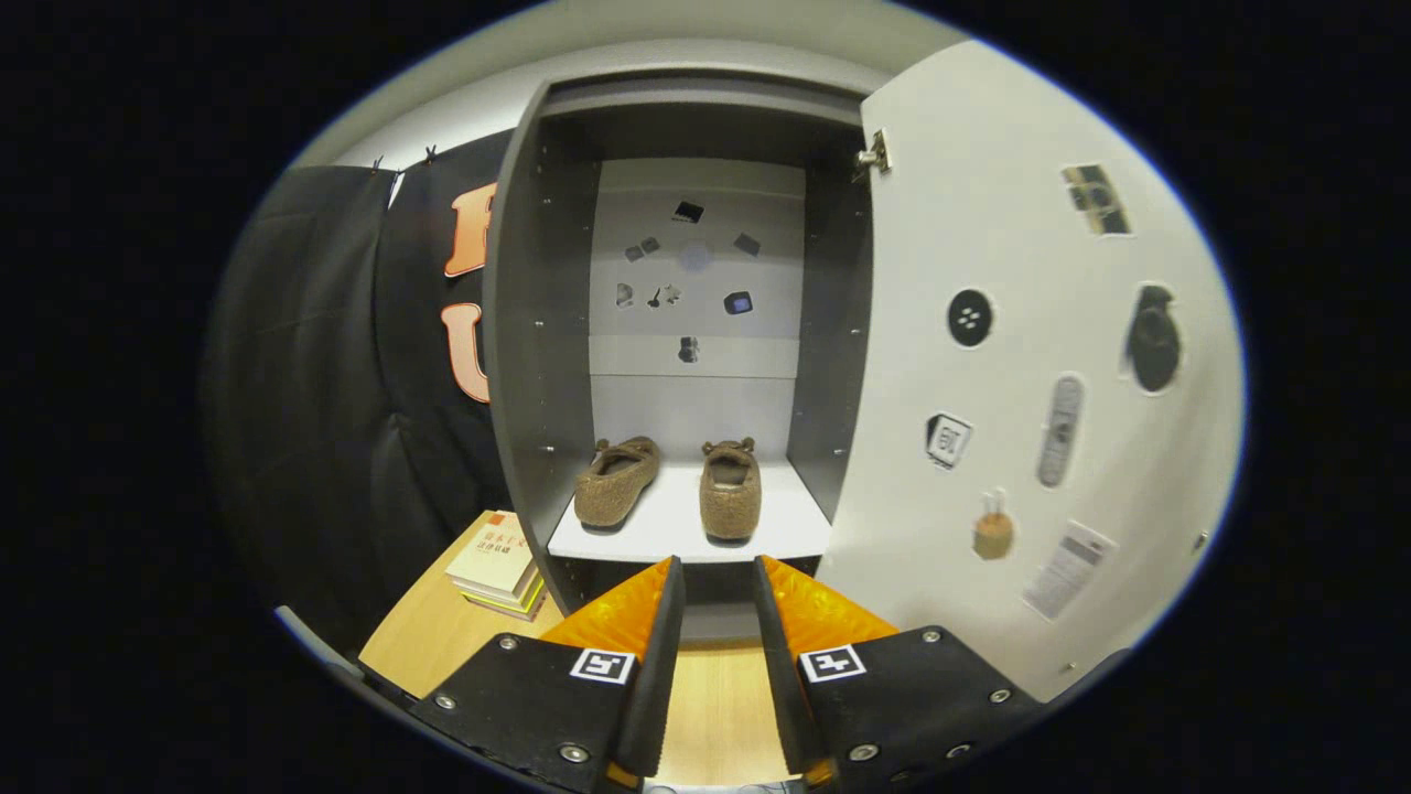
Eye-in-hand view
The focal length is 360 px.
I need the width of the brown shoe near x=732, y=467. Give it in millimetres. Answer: Maybe 65 mm.
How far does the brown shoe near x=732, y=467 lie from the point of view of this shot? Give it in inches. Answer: It's 18.1 in away.
